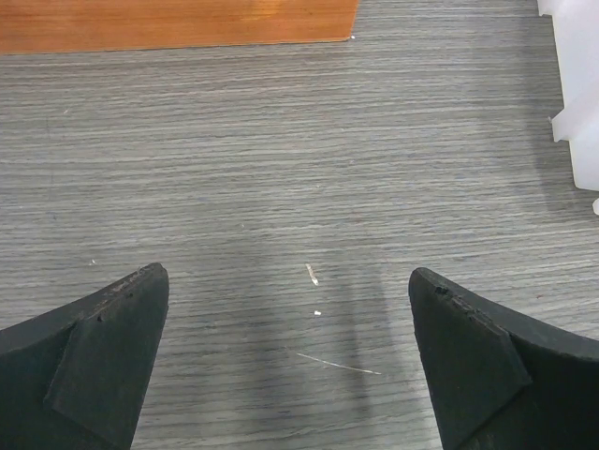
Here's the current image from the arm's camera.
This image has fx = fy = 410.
Is the point at (79, 351) nearer to the camera than the point at (84, 255), or the other way round?
Answer: the point at (79, 351)
i need the depth for the point at (168, 145)
Answer: about 20.8 cm
What's the range from the camera to the point at (456, 246)?
Answer: about 19.6 cm
Quick one: depth of the point at (583, 193)?
Answer: about 21.0 cm
If you stretched a string from the point at (456, 246) straight to the point at (298, 349), how long would it be?
Answer: about 9.0 cm
